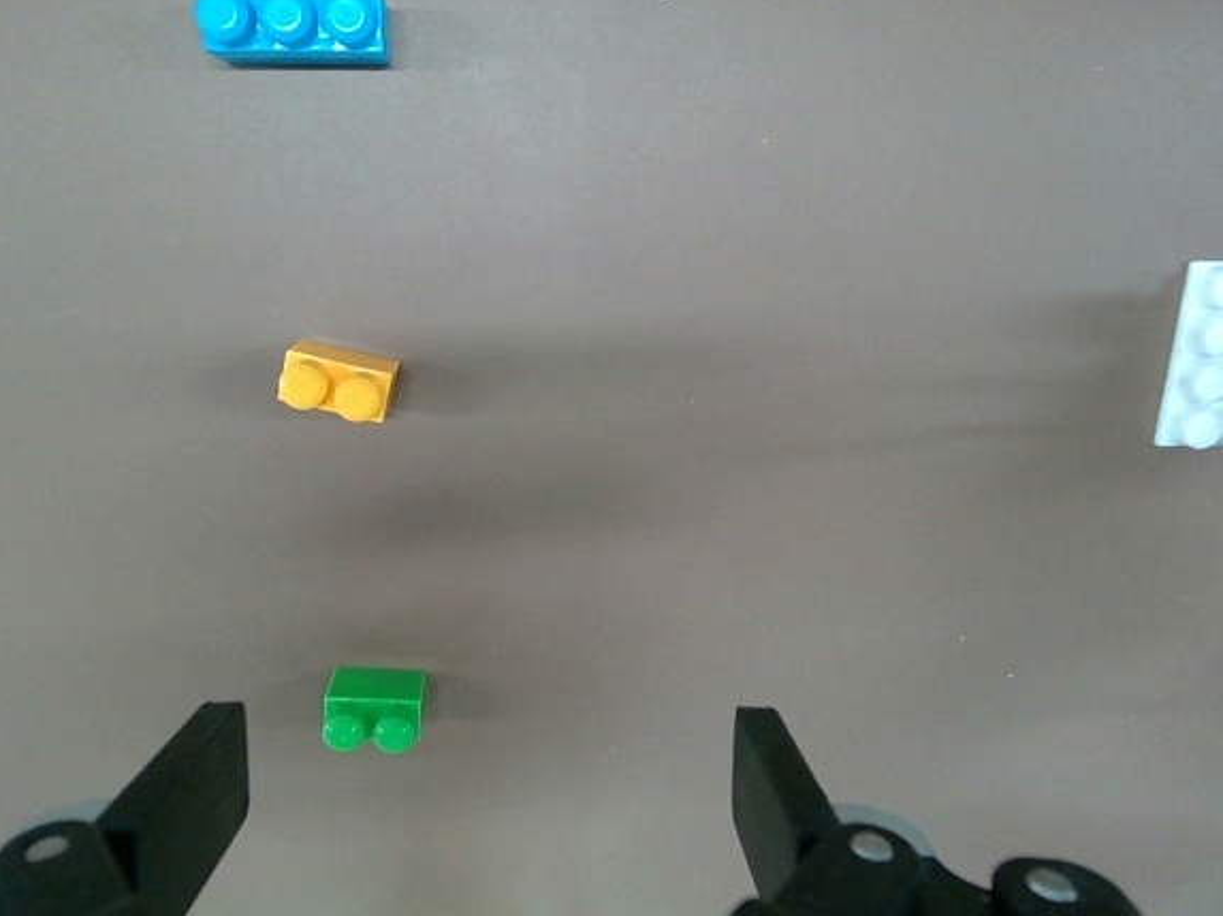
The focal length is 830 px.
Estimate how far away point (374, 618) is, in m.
0.563
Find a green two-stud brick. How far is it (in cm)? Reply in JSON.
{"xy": [376, 703], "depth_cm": 53.7}
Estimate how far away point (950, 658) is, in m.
0.603
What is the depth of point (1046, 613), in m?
0.599
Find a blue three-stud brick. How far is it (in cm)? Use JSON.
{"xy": [248, 24], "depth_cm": 43.0}
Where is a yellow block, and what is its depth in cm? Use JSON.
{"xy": [323, 376], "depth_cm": 47.2}
